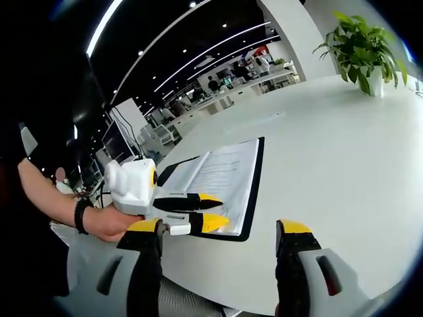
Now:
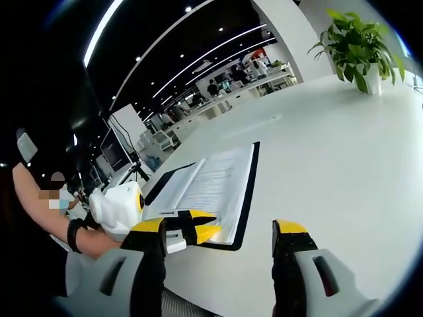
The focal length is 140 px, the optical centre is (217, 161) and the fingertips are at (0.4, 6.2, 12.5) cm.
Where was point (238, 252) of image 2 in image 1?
[245, 243]
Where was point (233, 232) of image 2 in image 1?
[240, 224]
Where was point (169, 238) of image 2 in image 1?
[176, 218]
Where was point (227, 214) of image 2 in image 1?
[233, 207]
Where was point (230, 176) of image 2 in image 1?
[236, 169]
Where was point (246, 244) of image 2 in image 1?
[253, 236]
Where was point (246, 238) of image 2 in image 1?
[253, 231]
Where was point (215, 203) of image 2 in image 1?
[222, 195]
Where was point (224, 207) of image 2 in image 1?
[230, 200]
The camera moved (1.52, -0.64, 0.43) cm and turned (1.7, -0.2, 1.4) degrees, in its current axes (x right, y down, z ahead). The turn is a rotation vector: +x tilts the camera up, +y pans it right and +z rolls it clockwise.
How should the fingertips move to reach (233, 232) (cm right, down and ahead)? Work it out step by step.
Same point in image 1: (240, 224)
Lens distortion: small
Without the rotation = (240, 224) rotated by (-1.7, 0.2, -1.4) degrees = (242, 229)
Parallax in x = 242 - 233 = 9 px, too small to triangulate
Depth by eye ≈ 19.8 cm
Right of the camera ≈ 2.6 cm
Down from the camera ≈ 11.1 cm
Offset = (right, down, depth) - fingertips = (2.6, 11.1, 19.8) - (0.4, 6.2, 12.5) = (2.2, 4.9, 7.3) cm
Between the fingers? no
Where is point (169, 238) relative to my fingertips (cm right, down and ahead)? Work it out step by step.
Same point in image 1: (176, 218)
Lens distortion: too large to triangulate
Depth by eye ≈ 17.5 cm
Right of the camera ≈ -7.0 cm
Down from the camera ≈ 11.2 cm
Offset = (right, down, depth) - fingertips = (-7.0, 11.2, 17.5) - (0.4, 6.2, 12.5) = (-7.4, 5.0, 5.0) cm
Between the fingers? no
